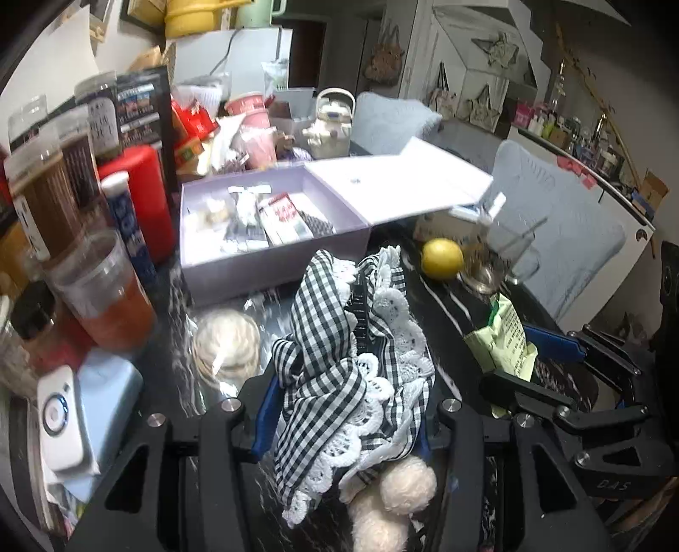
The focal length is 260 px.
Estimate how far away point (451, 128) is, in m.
1.91
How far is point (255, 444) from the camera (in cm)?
6.4
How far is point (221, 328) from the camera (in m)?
0.23
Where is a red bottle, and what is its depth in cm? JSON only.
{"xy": [140, 161], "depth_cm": 20.8}
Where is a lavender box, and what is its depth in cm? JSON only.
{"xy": [217, 280], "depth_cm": 25.6}
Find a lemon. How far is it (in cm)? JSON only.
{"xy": [441, 255], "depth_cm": 31.3}
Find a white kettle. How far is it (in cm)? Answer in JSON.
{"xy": [329, 136], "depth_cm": 53.8}
